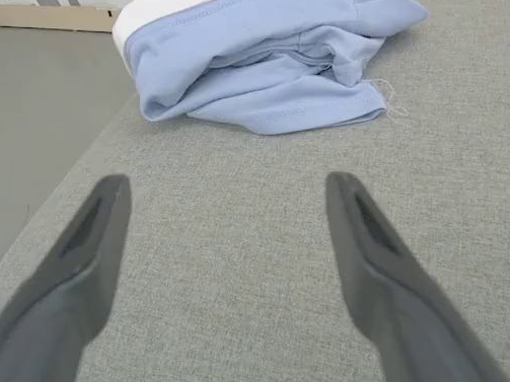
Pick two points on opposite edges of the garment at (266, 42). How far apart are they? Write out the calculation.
Real size ≈ 20.4 cm
Endpoints: (116, 24), (373, 55)
Size in the image = √((373 − 116)² + (55 − 24)²) = 259 px
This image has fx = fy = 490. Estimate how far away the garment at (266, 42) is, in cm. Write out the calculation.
Depth = focal length × real size / size in the image = 490 × 20.4 / 259 = 38.6 cm
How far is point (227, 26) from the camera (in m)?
0.364
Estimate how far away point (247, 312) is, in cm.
26.7
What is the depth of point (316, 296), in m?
0.264
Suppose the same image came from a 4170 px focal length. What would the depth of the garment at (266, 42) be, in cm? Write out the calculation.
Depth = focal length × real size / size in the image = 4170 × 20.4 / 259 = 328.4 cm
